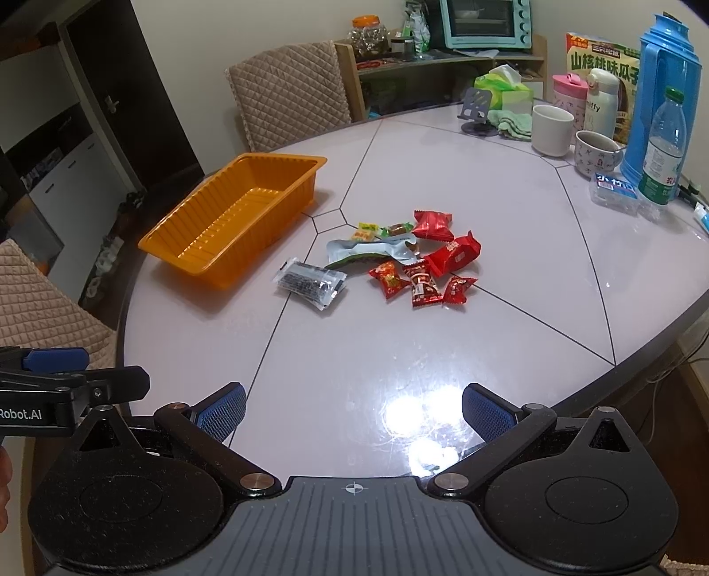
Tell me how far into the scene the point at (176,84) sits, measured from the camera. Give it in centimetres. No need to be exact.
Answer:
It's roughly 107 centimetres from the lens.
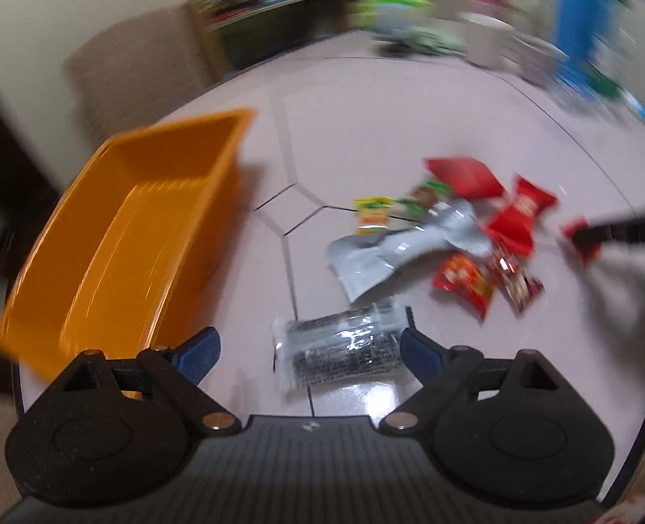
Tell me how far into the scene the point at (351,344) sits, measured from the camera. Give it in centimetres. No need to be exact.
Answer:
It's roughly 18 centimetres from the lens.
